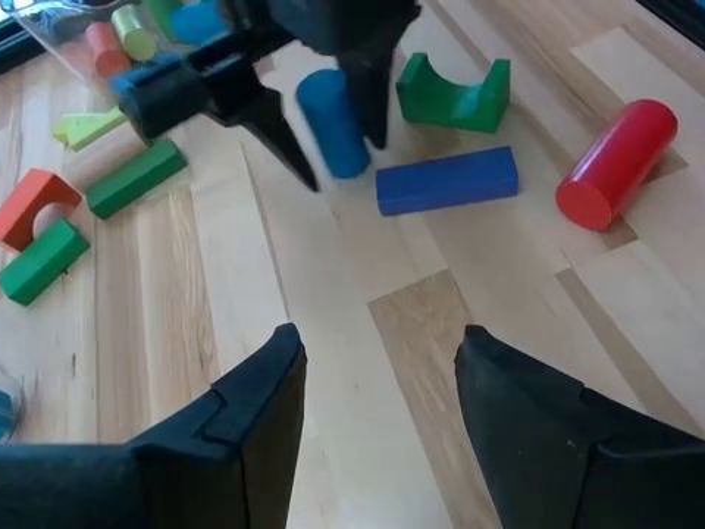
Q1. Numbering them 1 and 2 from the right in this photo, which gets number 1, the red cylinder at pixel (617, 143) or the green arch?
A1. The red cylinder

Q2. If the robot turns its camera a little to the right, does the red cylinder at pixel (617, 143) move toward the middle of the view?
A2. Yes

